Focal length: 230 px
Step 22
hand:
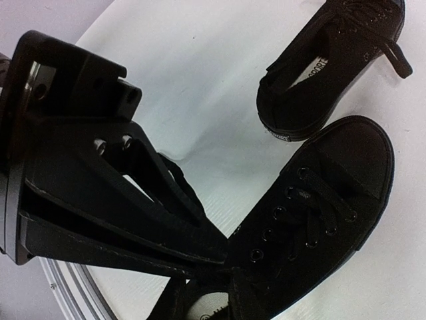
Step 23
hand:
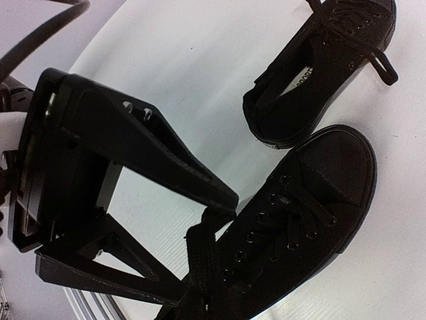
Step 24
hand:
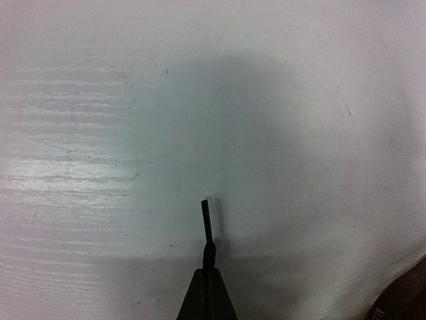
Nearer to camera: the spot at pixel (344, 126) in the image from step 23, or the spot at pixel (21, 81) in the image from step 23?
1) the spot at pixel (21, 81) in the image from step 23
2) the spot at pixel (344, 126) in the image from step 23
2) the spot at pixel (344, 126) in the image from step 23
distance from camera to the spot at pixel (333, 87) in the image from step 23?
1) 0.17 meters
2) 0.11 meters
1) 0.17 meters
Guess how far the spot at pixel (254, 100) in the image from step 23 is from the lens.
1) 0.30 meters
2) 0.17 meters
2) 0.17 meters
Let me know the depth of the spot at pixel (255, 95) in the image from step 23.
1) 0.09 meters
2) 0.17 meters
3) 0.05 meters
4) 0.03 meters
2) 0.17 meters
